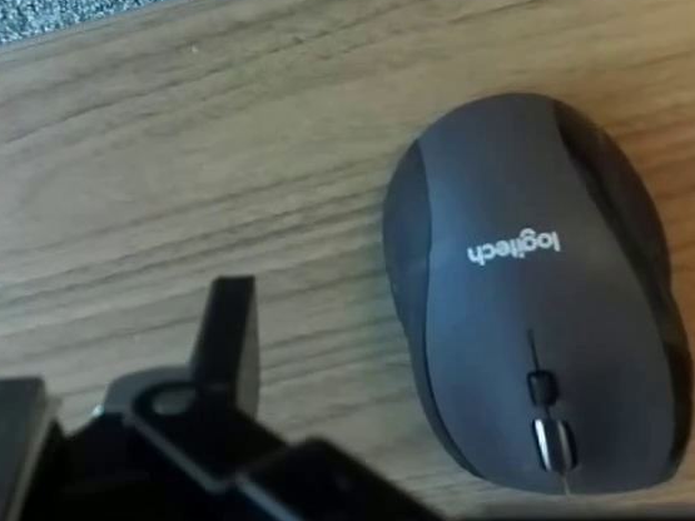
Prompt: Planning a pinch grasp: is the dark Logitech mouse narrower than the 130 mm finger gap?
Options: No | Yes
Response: Yes

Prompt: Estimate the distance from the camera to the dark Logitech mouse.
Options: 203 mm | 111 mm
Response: 203 mm

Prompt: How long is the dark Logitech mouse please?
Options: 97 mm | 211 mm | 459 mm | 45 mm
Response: 97 mm

